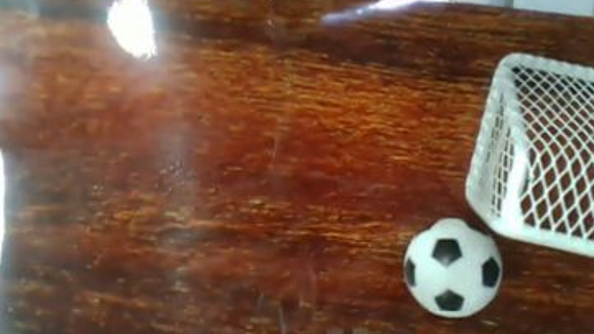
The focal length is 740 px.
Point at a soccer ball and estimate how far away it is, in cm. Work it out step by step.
Position in the image: (451, 262)
Edges: (418, 234), (488, 304)
Size in the image = sqrt((488 - 418)**2 + (304 - 234)**2) = 99 px
Physical size ~ 3.4 cm
Distance = focal length * physical size / size in the image = 740 * 3.4 / 99 = 25.4 cm
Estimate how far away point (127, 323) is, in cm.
29.2
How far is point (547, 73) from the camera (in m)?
0.285
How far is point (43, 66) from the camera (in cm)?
28.6
